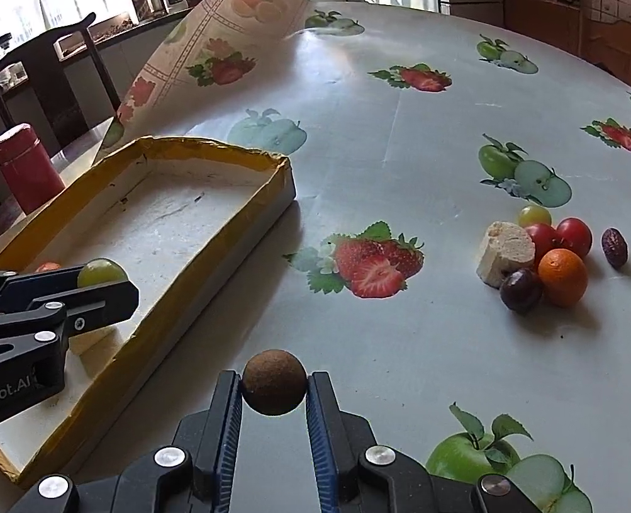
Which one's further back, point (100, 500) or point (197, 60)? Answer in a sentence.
Out of point (100, 500) and point (197, 60), the one further from the camera is point (197, 60).
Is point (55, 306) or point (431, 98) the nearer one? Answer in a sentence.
Depth-wise, of point (55, 306) and point (431, 98), the nearer is point (55, 306).
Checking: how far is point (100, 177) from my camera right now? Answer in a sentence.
From the viewpoint of this photo, point (100, 177) is 33.2 centimeters away.
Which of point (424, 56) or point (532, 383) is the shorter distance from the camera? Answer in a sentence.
In the depth comparison of point (424, 56) and point (532, 383), the closer one is point (532, 383).
